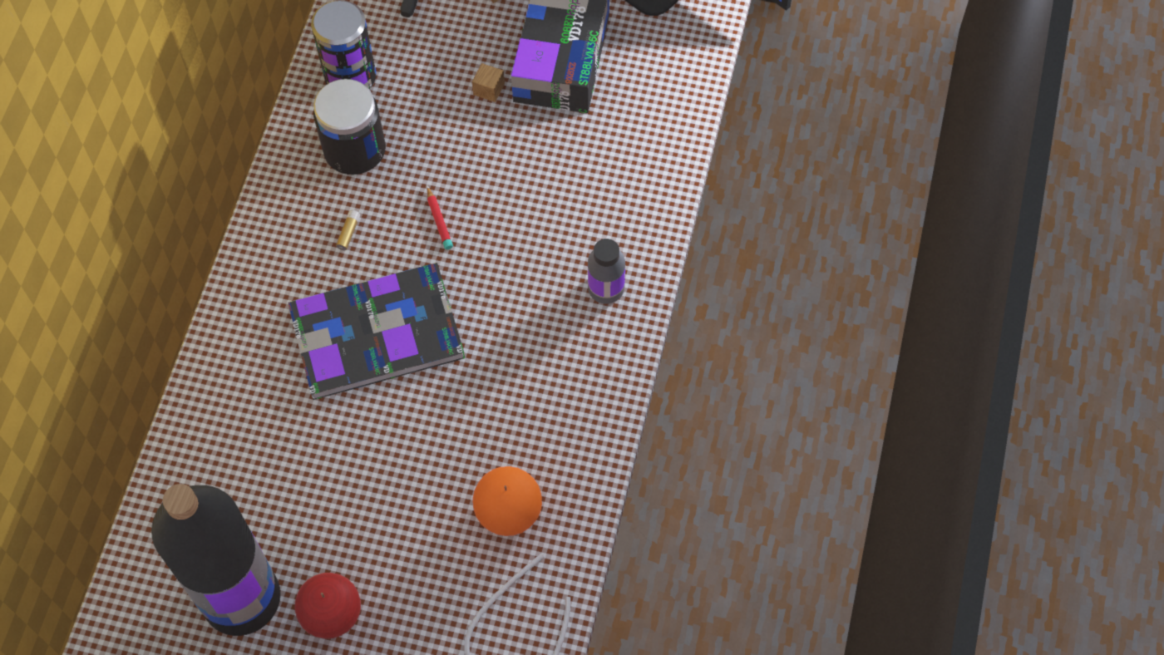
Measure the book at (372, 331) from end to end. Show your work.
Actual span ≈ 18.2 cm
Opposite edges: (300, 351), (451, 310)
Apparent span = √((451 − 300)² + (351 − 310)²) = 156 px
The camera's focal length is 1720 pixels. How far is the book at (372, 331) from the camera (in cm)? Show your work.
Depth = focal length × actual span / apparent span = 1720 × 18.2 / 156 = 200.7 cm
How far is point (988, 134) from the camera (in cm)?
215.1
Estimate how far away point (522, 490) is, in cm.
187.8
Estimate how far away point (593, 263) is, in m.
1.991
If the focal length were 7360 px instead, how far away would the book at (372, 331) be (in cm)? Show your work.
Depth = focal length × actual span / apparent span = 7360 × 18.2 / 156 = 858.7 cm
